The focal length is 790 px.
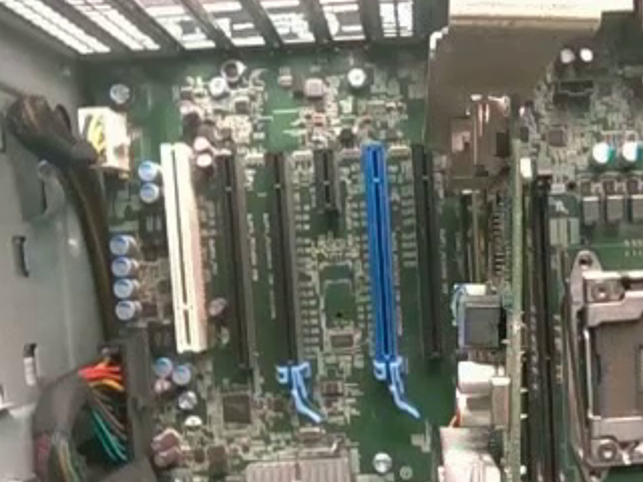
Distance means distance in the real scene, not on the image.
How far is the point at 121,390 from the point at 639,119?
0.24m

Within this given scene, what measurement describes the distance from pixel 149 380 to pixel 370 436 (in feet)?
0.32

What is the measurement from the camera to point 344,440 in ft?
1.11

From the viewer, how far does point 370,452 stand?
0.34 m

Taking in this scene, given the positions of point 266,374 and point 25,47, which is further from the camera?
point 266,374

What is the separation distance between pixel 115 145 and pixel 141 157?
0.052 feet

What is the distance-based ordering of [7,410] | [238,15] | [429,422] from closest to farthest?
1. [7,410]
2. [238,15]
3. [429,422]

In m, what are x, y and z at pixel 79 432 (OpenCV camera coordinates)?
(-0.087, 0.070, 0.295)

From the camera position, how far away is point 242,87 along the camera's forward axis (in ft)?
1.16

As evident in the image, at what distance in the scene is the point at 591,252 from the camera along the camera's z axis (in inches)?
12.98

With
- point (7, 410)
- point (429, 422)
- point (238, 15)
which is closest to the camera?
point (7, 410)

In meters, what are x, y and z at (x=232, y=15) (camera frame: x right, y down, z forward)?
(-0.031, -0.081, 0.307)

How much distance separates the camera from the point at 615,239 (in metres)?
0.33

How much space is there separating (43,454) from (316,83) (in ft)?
0.59

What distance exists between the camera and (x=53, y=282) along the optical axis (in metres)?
0.32

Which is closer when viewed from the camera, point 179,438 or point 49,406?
point 49,406

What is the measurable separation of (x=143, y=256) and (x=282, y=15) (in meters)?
0.12

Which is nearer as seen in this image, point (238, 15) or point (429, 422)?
point (238, 15)

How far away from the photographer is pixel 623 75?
33.1cm

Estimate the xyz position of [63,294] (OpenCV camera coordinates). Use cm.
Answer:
(-10.0, 2.2, 32.7)

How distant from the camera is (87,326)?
1.123 ft

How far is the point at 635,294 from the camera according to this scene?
0.32 m

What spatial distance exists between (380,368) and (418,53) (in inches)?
5.27
